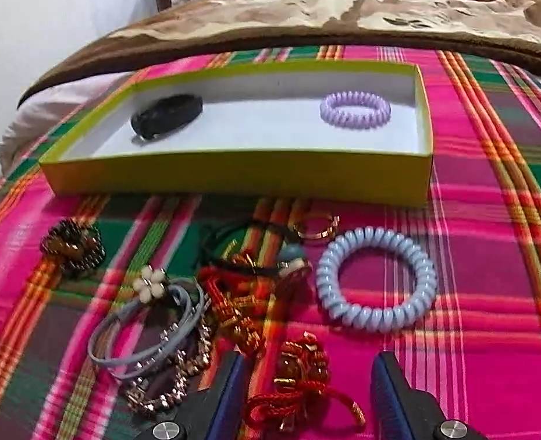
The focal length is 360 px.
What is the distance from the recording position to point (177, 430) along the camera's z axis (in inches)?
2.82

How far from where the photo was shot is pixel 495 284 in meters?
0.136

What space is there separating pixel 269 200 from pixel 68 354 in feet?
0.443

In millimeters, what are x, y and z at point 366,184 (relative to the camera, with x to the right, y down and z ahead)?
(48, -19, 178)

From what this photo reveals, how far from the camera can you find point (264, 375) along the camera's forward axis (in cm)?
12.6

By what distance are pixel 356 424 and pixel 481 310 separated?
0.073 m

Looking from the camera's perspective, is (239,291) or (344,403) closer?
(344,403)

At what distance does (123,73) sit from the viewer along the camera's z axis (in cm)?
64.5

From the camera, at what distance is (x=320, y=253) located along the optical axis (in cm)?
16.6

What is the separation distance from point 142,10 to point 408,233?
8.409 ft

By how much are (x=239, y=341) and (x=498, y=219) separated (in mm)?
147

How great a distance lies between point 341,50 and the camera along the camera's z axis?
398 millimetres

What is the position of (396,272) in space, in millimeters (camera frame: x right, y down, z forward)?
(56, 23, 152)

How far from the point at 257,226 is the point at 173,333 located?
2.89 inches

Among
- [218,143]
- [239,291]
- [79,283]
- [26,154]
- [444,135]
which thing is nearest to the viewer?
[239,291]

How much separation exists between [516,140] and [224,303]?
235 millimetres

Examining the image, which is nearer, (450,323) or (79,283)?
(450,323)

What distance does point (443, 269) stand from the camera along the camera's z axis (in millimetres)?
149

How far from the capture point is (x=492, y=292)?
0.134 metres

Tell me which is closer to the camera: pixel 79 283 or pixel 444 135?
pixel 79 283

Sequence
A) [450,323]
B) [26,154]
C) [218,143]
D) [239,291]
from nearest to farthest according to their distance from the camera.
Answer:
[450,323]
[239,291]
[218,143]
[26,154]

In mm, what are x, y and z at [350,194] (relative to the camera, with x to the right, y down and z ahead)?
(42, -14, 185)

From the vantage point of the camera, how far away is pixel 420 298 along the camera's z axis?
132 mm
